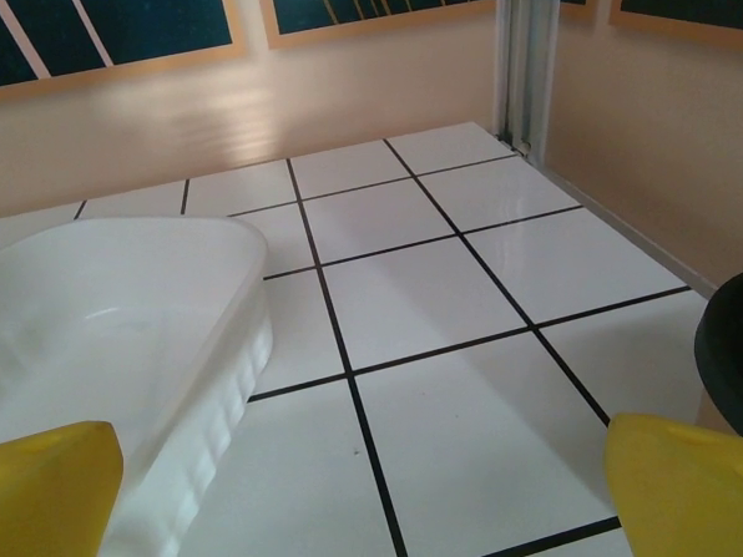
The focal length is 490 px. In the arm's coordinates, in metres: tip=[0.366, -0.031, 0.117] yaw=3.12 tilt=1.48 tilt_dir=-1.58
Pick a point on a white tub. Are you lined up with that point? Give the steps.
White tub: pixel (99, 322)
Spot straight below the gripper: below the picture
Gap right in the picture ≈ -0.171 m
Gap up in the picture ≈ 0.177 m
Picture right, in the arm's axes = (cos(yaw), sin(yaw)) = (cos(3.12), sin(3.12)) = (-1.000, 0.022)
Picture up, in the arm's axes = (-sin(yaw), cos(yaw)) = (-0.022, -1.000)
Move = gap right × picture right + gap up × picture up = -0.171 × (-1.000, 0.022) + 0.177 × (-0.022, -1.000) = (0.167, -0.181) m
Goal = tip + move = (0.366, -0.031) + (0.167, -0.181) = (0.533, -0.212) m
Length of the move = √(0.167² + (-0.181)²) = 0.246 m
Lined up (within 0.02 m)? 0.246 ≥ 0.02, so no
